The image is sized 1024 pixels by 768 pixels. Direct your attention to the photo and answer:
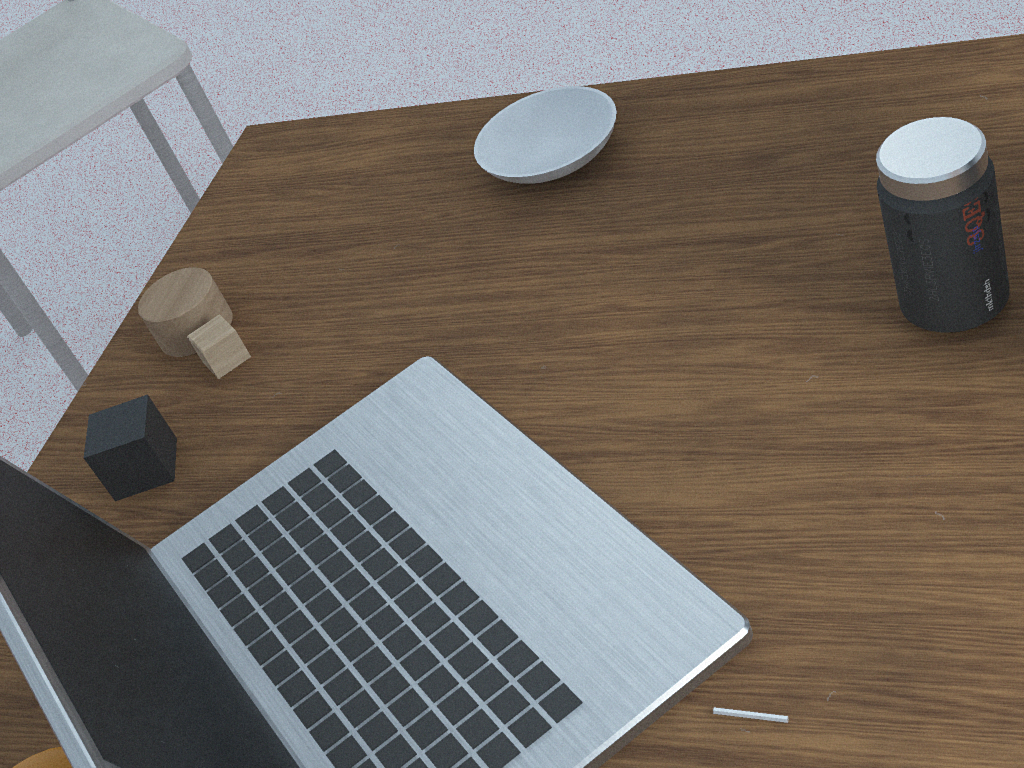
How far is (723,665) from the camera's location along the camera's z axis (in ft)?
2.375

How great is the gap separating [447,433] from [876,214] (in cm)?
29.9

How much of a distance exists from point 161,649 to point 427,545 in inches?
6.40

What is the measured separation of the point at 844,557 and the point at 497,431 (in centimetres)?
22.5

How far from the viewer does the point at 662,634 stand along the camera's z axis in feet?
2.406

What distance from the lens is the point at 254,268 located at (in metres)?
1.106

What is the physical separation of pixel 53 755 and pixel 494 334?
382 millimetres

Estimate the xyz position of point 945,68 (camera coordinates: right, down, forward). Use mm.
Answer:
(293, -213, 1014)

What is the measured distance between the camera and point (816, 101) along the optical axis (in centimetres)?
103.3

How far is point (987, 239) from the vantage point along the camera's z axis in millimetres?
791

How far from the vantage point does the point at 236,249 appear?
113.2 cm

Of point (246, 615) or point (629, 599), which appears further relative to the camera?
point (246, 615)

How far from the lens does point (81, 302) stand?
267.9cm

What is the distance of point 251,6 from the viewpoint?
335.2 cm

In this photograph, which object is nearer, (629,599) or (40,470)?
(629,599)

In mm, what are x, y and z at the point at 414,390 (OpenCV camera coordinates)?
(-60, 4, 927)
